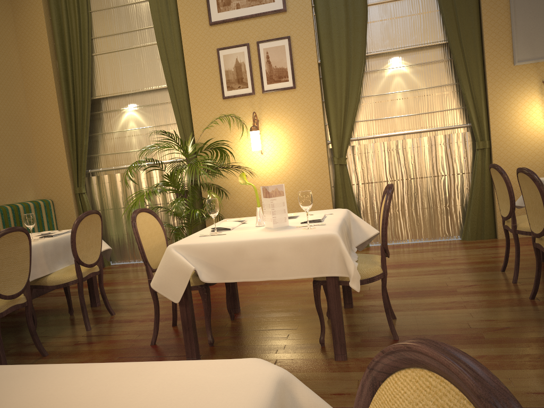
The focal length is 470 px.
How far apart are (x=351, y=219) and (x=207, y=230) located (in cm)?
109

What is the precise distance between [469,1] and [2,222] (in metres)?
5.92

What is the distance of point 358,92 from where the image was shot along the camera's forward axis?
5.53 meters

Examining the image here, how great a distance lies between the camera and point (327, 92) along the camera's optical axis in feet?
18.4

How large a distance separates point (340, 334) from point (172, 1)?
15.9ft

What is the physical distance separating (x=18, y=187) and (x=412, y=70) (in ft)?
17.0

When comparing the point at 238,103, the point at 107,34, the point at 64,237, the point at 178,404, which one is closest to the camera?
the point at 178,404

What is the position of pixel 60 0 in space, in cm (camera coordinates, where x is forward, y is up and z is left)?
(627, 271, 282)

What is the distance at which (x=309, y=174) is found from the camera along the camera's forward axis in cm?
575

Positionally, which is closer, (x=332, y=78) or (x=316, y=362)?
(x=316, y=362)

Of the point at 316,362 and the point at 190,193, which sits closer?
the point at 316,362

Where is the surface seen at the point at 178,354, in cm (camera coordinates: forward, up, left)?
(309, -99, 61)

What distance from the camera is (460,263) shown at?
4512 mm

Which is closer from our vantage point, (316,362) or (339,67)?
(316,362)

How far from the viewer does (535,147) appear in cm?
519

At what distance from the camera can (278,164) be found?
5.82m

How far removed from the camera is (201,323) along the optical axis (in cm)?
365

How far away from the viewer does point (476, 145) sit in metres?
5.36

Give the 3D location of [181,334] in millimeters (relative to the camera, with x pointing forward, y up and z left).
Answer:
(3459, -958, 665)

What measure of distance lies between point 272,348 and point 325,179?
3.04 metres

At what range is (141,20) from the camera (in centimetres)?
611

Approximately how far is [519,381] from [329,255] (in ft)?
3.59

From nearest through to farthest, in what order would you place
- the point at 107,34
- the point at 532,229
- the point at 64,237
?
1. the point at 532,229
2. the point at 64,237
3. the point at 107,34
